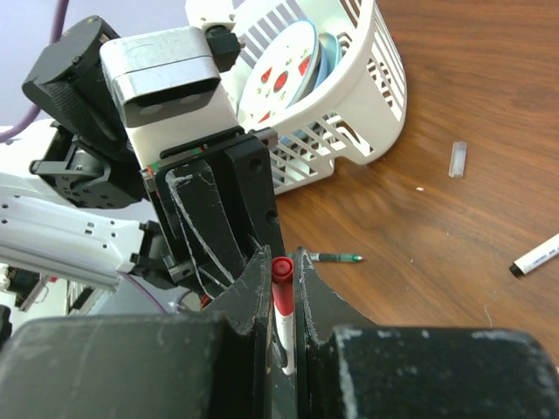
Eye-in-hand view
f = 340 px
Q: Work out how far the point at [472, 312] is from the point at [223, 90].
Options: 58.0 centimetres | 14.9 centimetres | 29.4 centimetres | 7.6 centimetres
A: 29.4 centimetres
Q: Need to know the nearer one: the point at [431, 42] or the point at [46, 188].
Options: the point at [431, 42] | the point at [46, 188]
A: the point at [46, 188]
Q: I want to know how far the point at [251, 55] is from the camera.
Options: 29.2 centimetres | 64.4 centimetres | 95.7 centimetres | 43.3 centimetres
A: 64.4 centimetres
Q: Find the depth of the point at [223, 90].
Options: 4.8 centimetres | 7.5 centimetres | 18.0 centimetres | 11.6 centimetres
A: 18.0 centimetres
